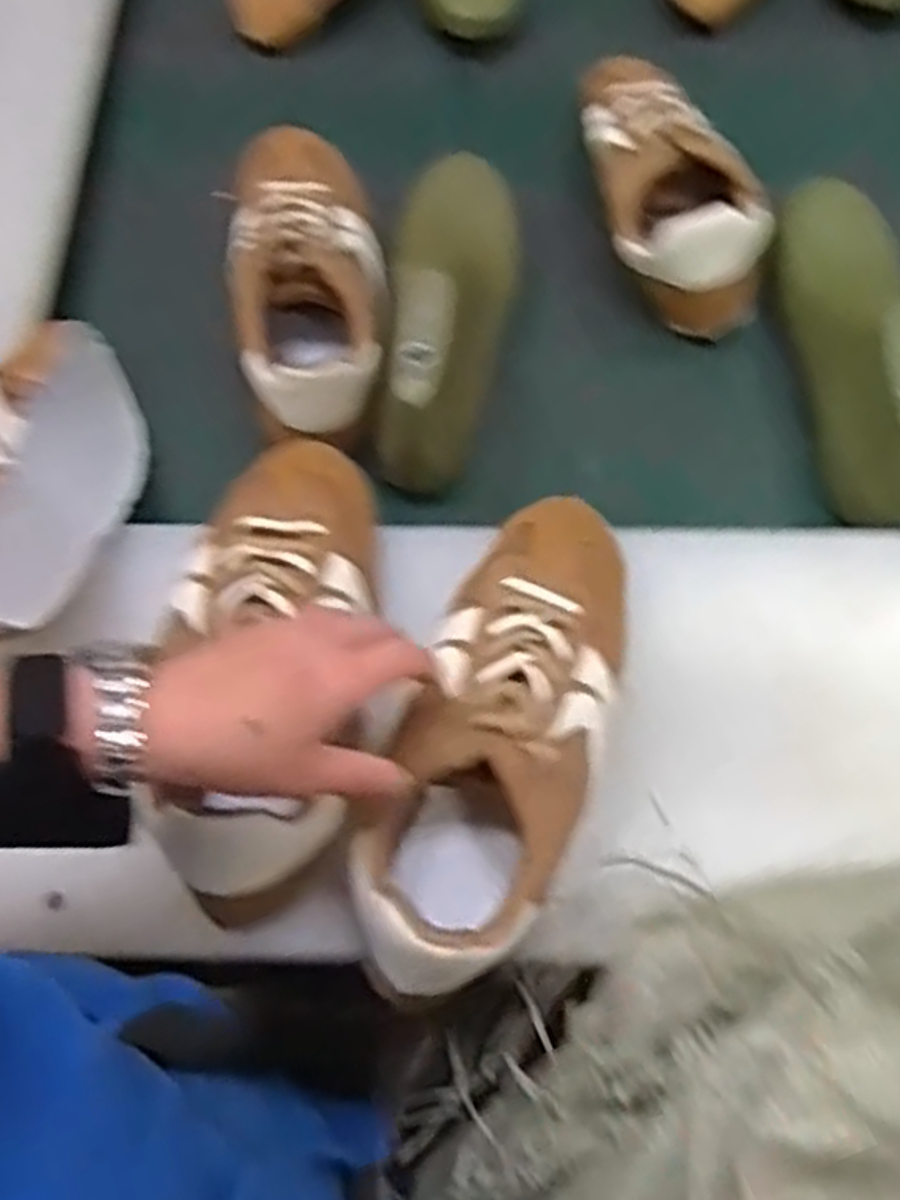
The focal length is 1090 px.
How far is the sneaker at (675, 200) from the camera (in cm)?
78.9
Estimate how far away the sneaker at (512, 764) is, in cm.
54.3
